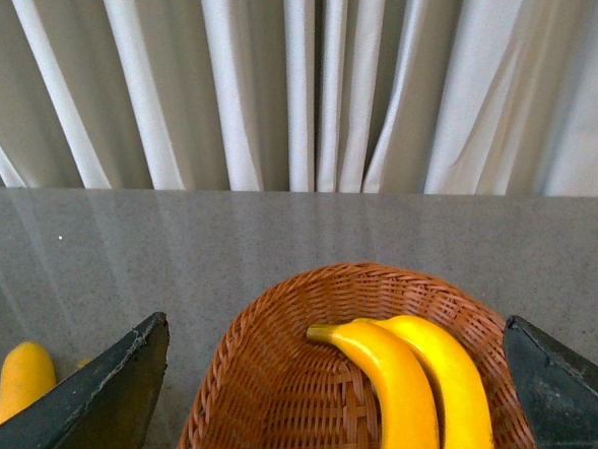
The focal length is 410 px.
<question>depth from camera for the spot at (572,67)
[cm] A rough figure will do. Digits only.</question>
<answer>54</answer>
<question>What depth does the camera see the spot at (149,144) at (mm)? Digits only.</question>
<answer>666</answer>
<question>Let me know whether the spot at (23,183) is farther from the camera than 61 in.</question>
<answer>No</answer>
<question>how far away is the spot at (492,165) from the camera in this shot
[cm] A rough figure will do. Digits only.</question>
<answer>62</answer>
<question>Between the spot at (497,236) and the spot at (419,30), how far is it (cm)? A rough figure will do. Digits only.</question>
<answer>29</answer>
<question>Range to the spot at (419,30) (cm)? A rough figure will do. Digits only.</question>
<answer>51</answer>
